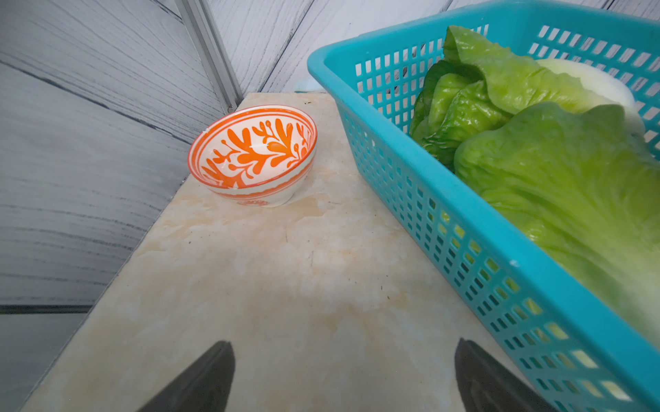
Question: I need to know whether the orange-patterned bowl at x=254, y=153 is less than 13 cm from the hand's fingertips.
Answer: no

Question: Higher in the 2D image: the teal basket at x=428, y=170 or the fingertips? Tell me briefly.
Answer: In the 2D image, the teal basket at x=428, y=170 appears higher than the fingertips.

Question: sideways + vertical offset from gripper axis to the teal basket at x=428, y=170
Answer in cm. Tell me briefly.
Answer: Move the gripper 4.1 cm right and 5.9 cm up.

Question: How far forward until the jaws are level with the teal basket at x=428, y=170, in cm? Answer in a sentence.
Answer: Along the gripper's pointing direction, the teal basket at x=428, y=170 lies ahead of the fingertips by 3.9 cm.

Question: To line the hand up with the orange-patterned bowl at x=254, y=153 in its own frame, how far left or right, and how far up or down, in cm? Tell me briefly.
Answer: Shift 9.0 cm left and 3.3 cm up.

